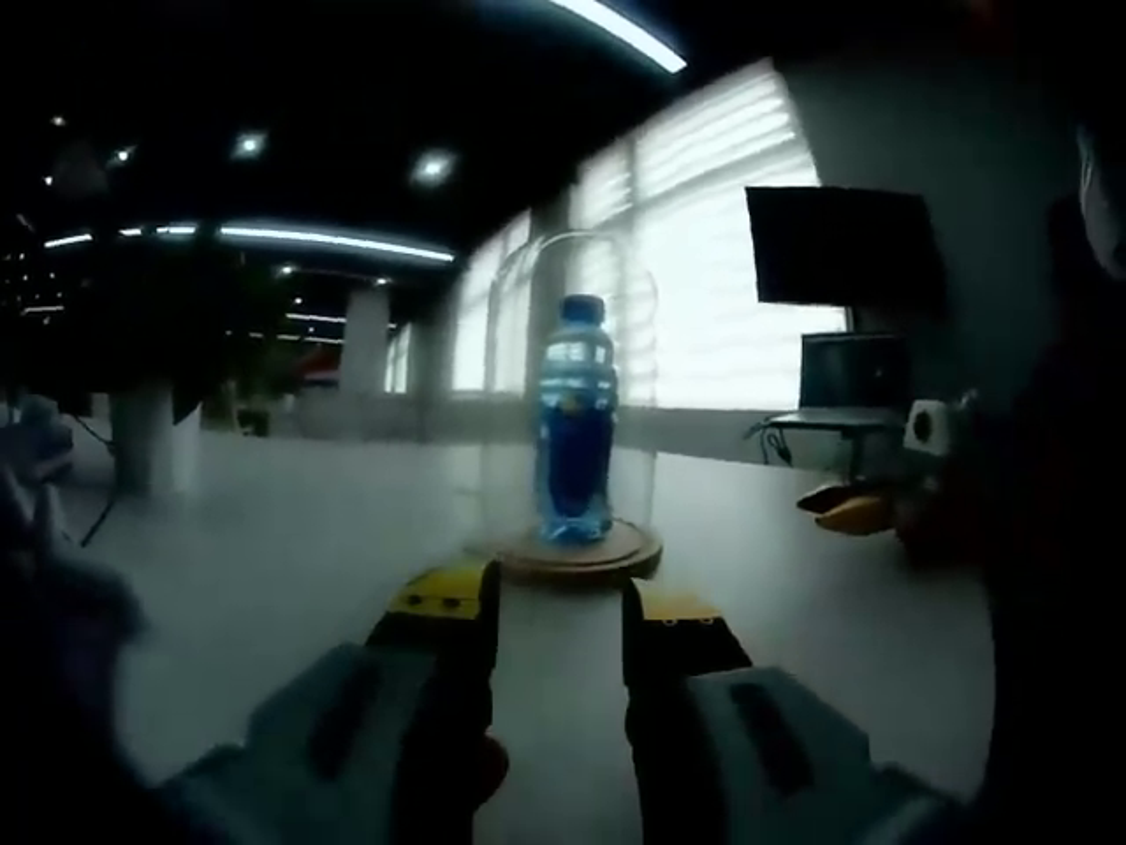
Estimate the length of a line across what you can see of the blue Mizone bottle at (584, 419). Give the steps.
Real span ≈ 6.0 cm
Edges: (541, 418), (615, 421)
Apparent span = √((615 - 541)² + (421 - 418)²) = 74 px
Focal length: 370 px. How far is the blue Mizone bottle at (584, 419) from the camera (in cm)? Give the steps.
Depth = focal length · real span / apparent span = 370 · 6.0 / 74 = 30.0 cm
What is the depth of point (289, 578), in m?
0.182
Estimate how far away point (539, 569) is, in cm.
24.4
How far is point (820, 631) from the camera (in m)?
0.156
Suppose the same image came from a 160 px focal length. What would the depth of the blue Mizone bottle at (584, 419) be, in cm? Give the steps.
Depth = focal length · real span / apparent span = 160 · 6.0 / 74 = 13.0 cm
